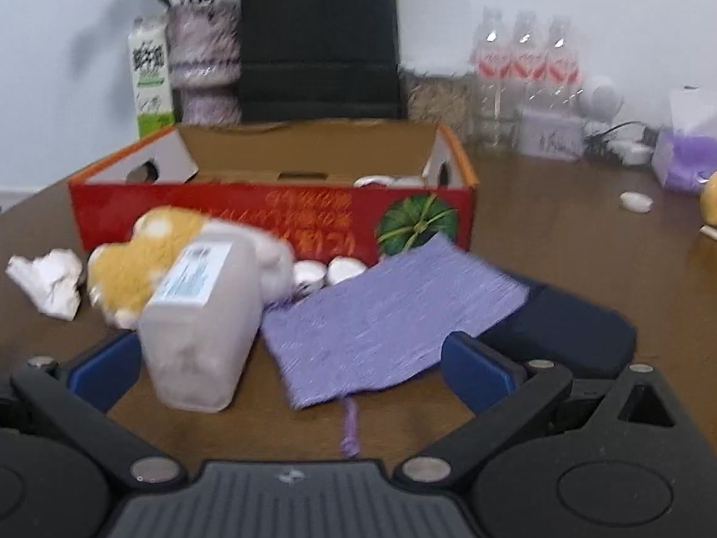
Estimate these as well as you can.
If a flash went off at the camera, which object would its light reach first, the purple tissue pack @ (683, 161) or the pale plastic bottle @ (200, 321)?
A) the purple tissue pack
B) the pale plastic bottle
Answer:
B) the pale plastic bottle
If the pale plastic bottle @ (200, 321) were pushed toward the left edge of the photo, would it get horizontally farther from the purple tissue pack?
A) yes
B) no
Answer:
A) yes
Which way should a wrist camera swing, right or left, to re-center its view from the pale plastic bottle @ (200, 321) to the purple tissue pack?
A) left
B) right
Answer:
B) right
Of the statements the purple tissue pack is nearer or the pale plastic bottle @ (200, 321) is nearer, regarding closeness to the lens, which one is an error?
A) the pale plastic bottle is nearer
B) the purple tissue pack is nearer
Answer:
B) the purple tissue pack is nearer
